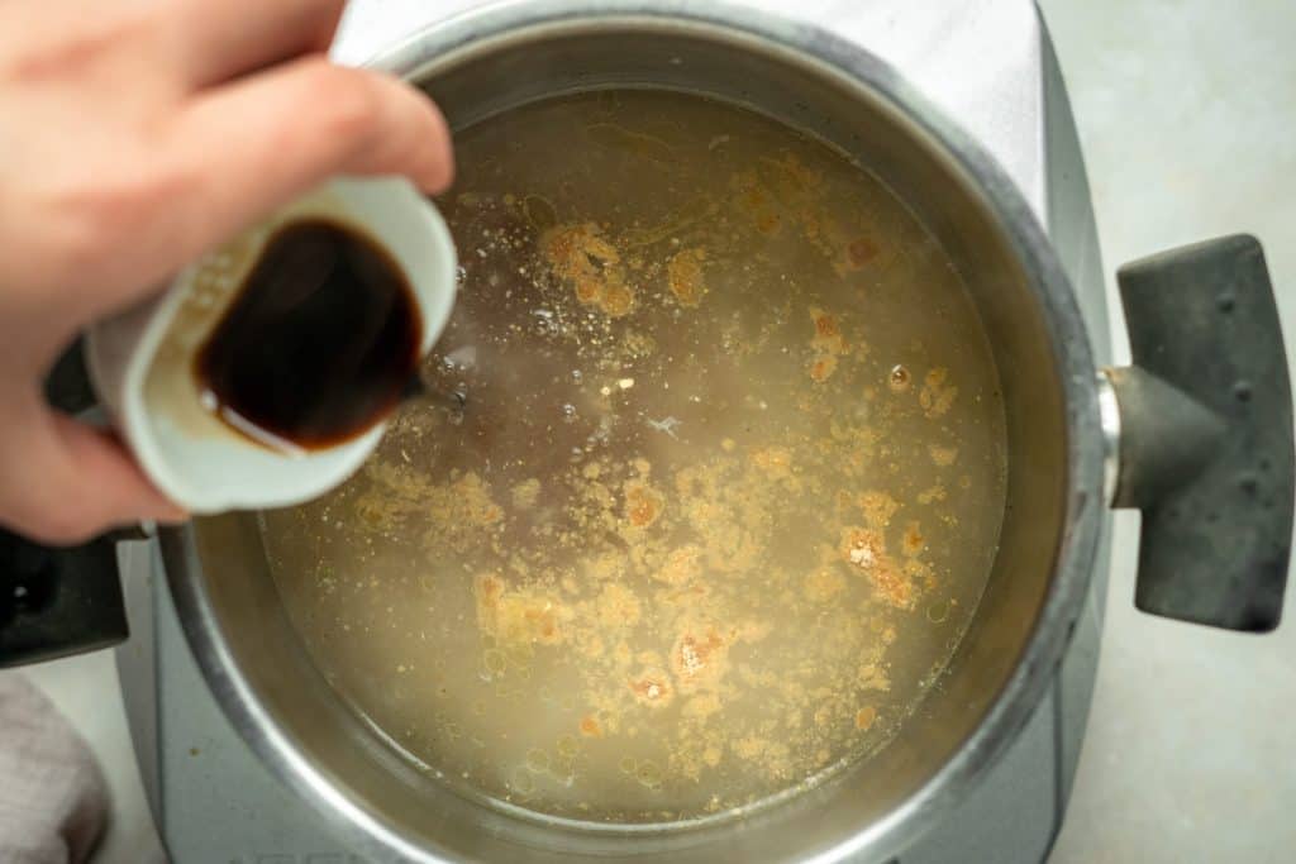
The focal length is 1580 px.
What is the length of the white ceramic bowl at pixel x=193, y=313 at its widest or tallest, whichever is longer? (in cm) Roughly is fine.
6

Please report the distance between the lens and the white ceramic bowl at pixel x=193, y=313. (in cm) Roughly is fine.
26

